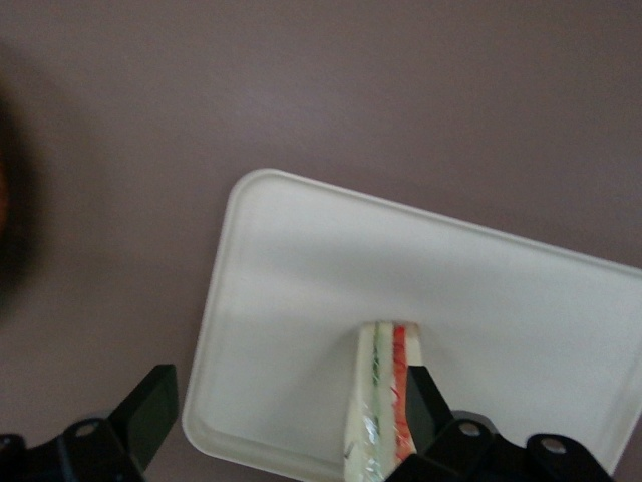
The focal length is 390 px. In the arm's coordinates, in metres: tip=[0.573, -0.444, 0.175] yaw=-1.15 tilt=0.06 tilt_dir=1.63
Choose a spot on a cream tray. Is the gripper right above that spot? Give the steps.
Cream tray: pixel (300, 270)
Where the gripper would land: (320, 279)
Offset right in the image ≈ -0.017 m
Offset up in the image ≈ 0.009 m
Image right, in the arm's axes = (cos(yaw), sin(yaw)) = (cos(-1.15), sin(-1.15)) = (0.408, -0.913)
Image up, in the arm's axes = (-sin(yaw), cos(yaw)) = (0.913, 0.408)
Move = offset right × image right + offset up × image up = -0.017 × (0.408, -0.913) + 0.009 × (0.913, 0.408) = (0.001, 0.019) m
Goal = tip + move = (0.573, -0.444) + (0.001, 0.019) = (0.574, -0.425) m
Distance to move = √(0.001² + 0.019²) = 0.019 m
Lined up (within 0.02 m)? 0.019 < 0.02, so yes
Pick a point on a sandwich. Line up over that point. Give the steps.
Sandwich: pixel (384, 394)
Where the gripper would land: (320, 279)
Offset right in the image ≈ 0.049 m
Offset up in the image ≈ -0.072 m
Image right, in the arm's axes = (cos(yaw), sin(yaw)) = (cos(-1.15), sin(-1.15)) = (0.408, -0.913)
Image up, in the arm's axes = (-sin(yaw), cos(yaw)) = (0.913, 0.408)
Move = offset right × image right + offset up × image up = 0.049 × (0.408, -0.913) + (-0.072) × (0.913, 0.408) = (-0.046, -0.074) m
Goal = tip + move = (0.573, -0.444) + (-0.046, -0.074) = (0.527, -0.518) m
Distance to move = √((-0.046)² + (-0.074)²) = 0.087 m
Already lined up (within 0.02 m)? 0.087 ≥ 0.02, so no
